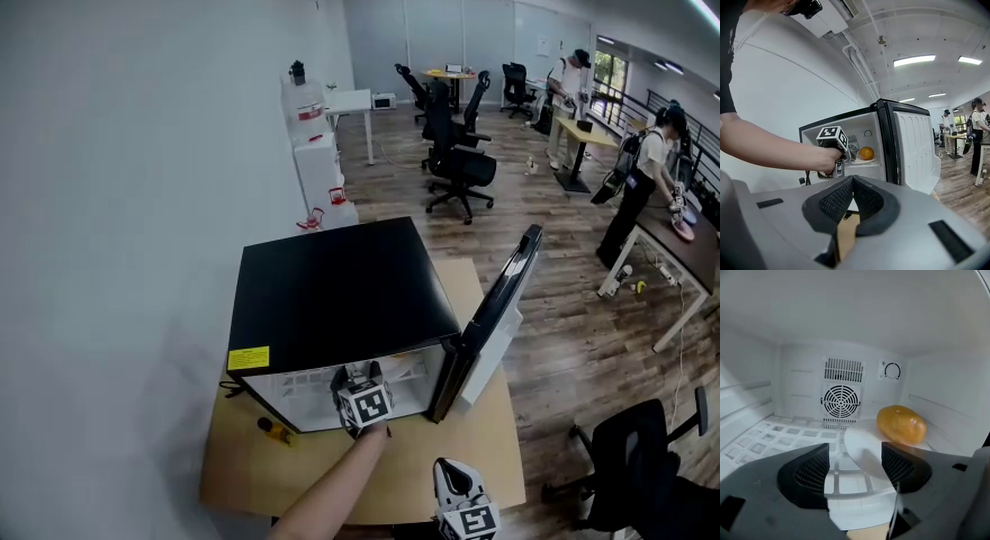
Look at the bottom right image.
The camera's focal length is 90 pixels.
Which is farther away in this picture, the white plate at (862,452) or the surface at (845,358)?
The surface at (845,358).
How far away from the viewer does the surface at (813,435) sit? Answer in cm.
14.0 cm.
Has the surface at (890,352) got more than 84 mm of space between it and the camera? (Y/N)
Y.
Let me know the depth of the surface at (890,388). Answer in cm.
20.0 cm.
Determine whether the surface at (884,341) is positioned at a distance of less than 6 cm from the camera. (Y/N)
N.
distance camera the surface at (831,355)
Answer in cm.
16.4 cm.
